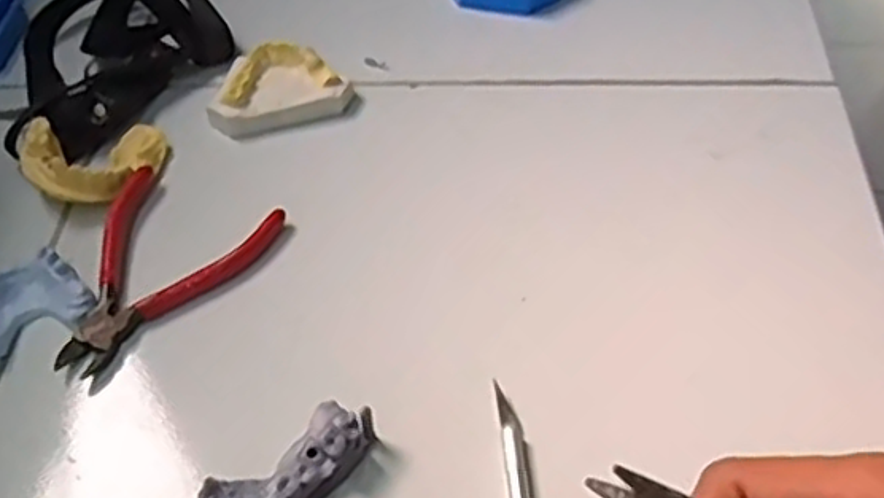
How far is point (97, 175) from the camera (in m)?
0.469
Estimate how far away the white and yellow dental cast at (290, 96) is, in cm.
51.3
